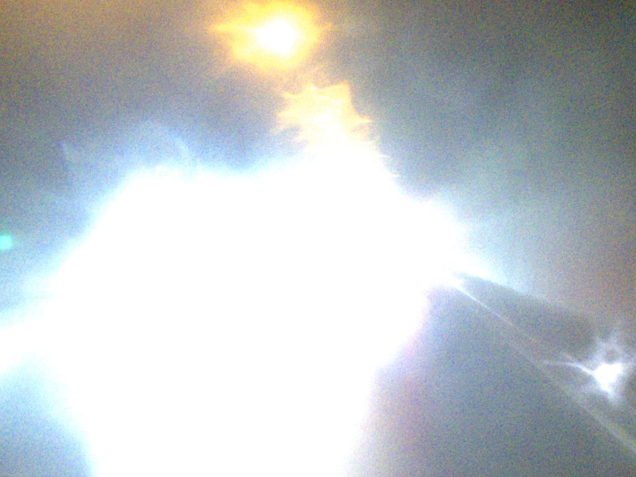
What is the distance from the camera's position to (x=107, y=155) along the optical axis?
117 feet

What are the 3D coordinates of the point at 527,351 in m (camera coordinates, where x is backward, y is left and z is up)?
(-13.54, -2.96, -1.52)

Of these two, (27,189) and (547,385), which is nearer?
(547,385)

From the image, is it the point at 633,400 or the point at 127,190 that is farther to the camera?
the point at 127,190

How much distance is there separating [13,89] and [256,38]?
7.20 metres

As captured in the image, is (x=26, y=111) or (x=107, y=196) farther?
(x=107, y=196)

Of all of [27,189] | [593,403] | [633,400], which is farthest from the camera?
[27,189]

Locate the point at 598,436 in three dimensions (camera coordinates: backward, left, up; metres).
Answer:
(-7.85, -2.32, -1.56)

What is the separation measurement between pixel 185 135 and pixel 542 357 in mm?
25173

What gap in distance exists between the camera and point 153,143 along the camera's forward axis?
3603cm

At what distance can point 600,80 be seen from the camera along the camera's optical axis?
1526 centimetres

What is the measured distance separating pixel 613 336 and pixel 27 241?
16316mm

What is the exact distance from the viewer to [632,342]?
1266 cm

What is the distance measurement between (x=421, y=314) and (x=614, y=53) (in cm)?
1758

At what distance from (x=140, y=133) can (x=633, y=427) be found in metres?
29.7

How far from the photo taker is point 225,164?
36319 millimetres

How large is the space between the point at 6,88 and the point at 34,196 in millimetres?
3950

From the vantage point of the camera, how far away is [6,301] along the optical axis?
78.1ft

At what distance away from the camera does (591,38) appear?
49.3 feet

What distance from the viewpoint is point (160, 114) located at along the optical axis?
36.0m

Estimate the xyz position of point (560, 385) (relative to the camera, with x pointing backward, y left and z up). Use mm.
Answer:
(-10373, -2635, -1520)

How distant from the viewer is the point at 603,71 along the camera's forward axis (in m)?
15.1

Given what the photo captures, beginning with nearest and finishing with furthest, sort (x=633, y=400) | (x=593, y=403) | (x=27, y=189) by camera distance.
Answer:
(x=633, y=400) → (x=593, y=403) → (x=27, y=189)
